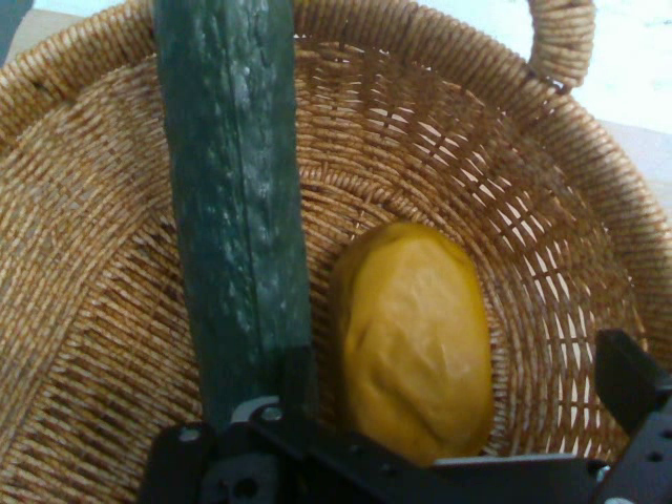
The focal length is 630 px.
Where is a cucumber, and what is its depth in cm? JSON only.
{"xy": [225, 51], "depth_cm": 17.3}
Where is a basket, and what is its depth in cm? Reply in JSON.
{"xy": [427, 125], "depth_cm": 24.4}
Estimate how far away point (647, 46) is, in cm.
27.9
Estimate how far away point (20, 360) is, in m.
0.249
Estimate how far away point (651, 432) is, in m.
0.113
